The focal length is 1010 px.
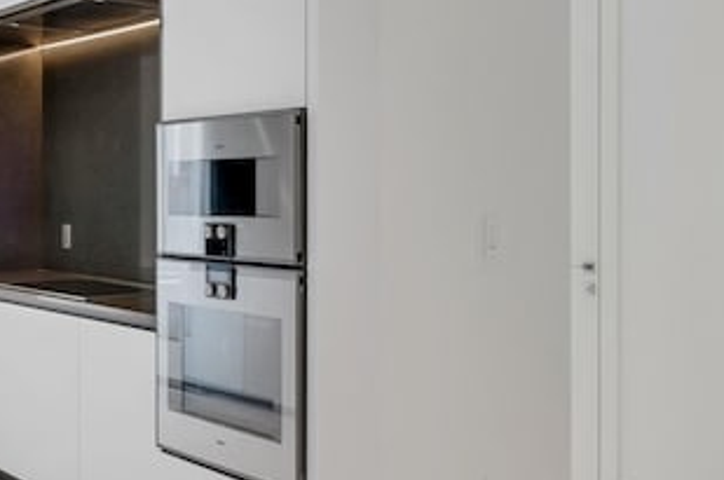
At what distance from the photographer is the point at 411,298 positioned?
9.14 feet

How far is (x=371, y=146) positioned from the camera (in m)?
2.72

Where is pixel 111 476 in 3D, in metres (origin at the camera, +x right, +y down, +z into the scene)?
(-0.94, 0.89, 3.77)

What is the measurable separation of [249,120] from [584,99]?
209 cm

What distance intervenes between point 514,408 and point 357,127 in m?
1.00

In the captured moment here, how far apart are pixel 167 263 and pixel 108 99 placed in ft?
5.87

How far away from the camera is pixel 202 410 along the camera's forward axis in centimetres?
330

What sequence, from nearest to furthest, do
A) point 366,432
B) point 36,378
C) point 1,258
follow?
1. point 366,432
2. point 36,378
3. point 1,258

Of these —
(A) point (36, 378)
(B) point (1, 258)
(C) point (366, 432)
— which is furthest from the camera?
(B) point (1, 258)

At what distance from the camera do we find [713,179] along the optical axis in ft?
14.0

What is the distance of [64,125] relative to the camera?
5.33 meters

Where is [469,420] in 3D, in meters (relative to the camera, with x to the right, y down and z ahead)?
(0.30, 0.51, 2.98)

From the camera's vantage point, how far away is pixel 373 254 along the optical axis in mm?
2719

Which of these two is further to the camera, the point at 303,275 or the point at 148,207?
the point at 148,207

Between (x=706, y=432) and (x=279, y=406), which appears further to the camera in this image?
(x=706, y=432)

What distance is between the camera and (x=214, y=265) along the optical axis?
323 centimetres

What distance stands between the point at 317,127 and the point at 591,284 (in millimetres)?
2162

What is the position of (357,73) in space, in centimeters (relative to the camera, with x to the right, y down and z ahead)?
(-2, -45, 274)

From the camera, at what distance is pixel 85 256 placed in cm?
515

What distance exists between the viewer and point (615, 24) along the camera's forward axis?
4507 millimetres

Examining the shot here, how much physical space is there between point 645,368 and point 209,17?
2437 millimetres

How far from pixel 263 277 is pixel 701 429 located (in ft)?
7.15

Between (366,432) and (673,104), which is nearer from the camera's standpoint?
(366,432)
